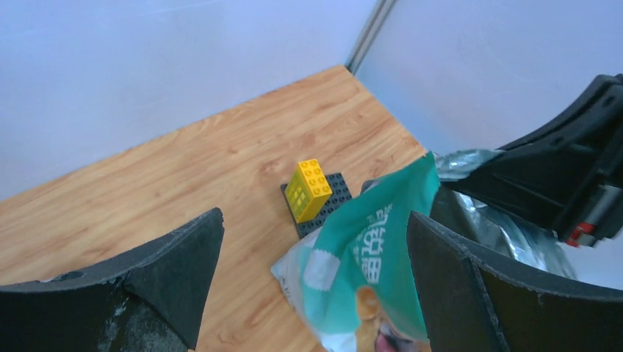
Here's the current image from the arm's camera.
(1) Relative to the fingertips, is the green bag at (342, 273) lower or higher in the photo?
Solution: Lower
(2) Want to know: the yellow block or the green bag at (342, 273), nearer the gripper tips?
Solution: The green bag
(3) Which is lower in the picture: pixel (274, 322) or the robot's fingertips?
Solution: Pixel (274, 322)
